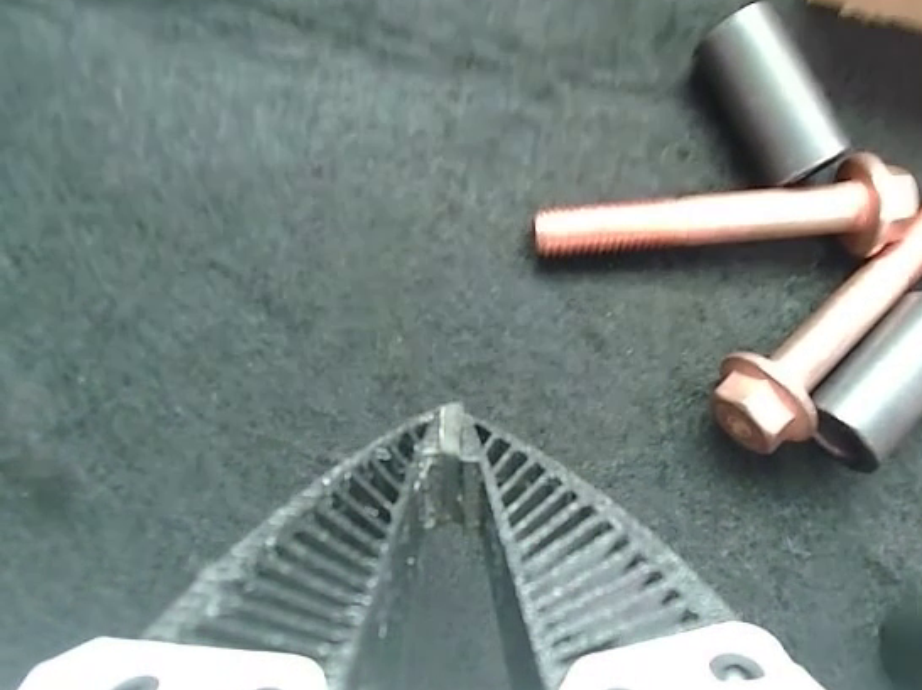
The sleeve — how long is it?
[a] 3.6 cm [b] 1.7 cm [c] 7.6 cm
a
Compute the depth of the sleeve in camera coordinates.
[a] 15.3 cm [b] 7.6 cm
a
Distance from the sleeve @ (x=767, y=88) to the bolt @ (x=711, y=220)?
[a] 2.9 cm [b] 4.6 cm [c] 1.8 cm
a
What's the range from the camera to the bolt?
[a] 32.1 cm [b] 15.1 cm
b
